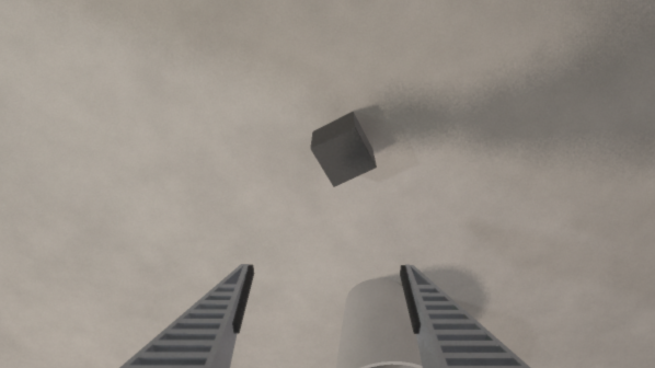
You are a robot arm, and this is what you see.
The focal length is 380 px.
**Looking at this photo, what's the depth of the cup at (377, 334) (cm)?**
27.4 cm

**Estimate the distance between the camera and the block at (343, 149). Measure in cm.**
24.2 cm

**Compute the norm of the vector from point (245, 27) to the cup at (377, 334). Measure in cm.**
22.5 cm

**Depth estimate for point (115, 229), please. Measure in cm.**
31.4 cm

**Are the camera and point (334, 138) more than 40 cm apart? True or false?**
False

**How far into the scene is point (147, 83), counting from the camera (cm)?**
25.6 cm

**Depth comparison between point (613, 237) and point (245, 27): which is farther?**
Point (613, 237)

